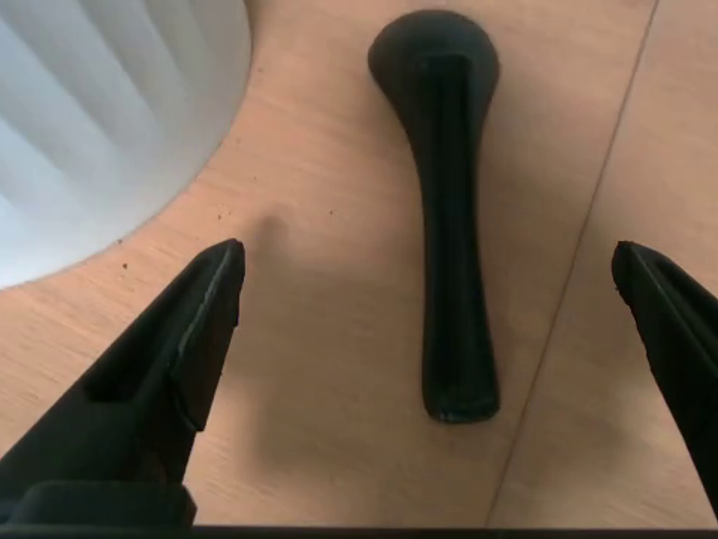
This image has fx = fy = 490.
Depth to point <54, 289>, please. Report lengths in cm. Point <54, 289> sits about 18.2 centimeters away.
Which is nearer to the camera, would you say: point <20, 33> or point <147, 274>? Point <20, 33>.
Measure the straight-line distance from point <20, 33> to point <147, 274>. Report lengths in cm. My estimate is 9.0 centimeters.
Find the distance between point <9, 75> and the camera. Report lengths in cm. Maybe 11.2 centimeters.
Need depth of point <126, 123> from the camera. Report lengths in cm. It's 14.0 centimeters away.
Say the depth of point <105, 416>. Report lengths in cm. 7.4 centimeters.
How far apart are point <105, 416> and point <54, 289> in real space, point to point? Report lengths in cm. They're about 13.1 centimeters apart.
